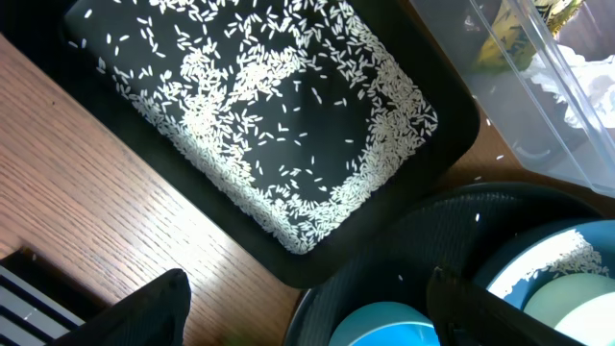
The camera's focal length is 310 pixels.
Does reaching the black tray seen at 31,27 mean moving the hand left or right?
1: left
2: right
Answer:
1
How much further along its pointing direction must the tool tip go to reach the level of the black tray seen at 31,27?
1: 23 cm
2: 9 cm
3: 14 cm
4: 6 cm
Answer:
3
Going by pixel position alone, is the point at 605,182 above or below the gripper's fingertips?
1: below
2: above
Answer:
2
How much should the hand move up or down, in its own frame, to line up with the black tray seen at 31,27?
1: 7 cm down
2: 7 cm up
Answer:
2
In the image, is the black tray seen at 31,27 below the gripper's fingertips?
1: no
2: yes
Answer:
1
